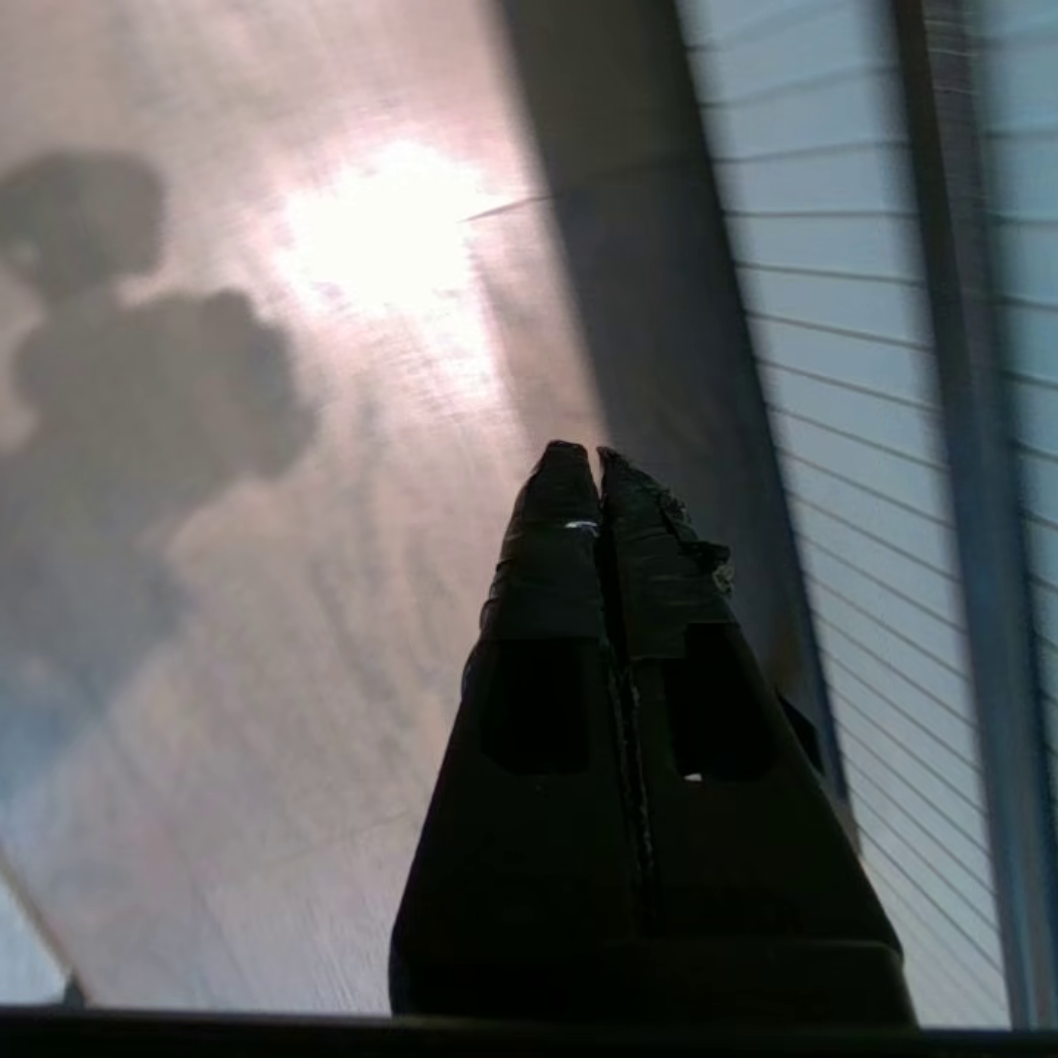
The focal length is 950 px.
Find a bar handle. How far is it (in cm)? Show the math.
Position in the image: (966, 441)
Edges: (951, 517), (1026, 508)
Span in the image = sqrt((1026 - 951)**2 + (517 - 508)**2) = 76 px
True span ~ 2.1 cm
Depth = focal length * true span / span in the image = 950 * 2.1 / 76 = 26.2 cm
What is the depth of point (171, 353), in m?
0.460
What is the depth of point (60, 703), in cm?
49.7
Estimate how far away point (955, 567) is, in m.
0.299
